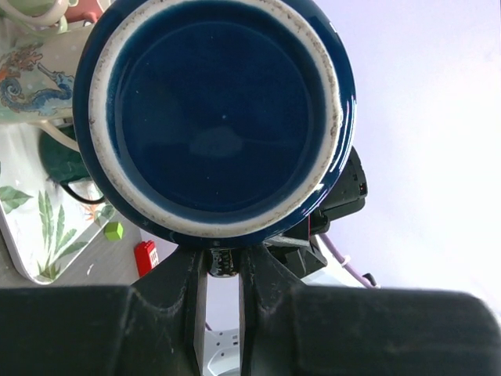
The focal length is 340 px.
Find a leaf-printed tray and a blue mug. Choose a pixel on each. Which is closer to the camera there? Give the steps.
Leaf-printed tray: at (52, 225), depth ≈ 44.8 cm
Blue mug: at (213, 106), depth ≈ 10.3 cm
Depths: 10.3 < 44.8
Answer: blue mug
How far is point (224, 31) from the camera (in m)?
0.098
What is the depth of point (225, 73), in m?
0.100
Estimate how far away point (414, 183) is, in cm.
82.8
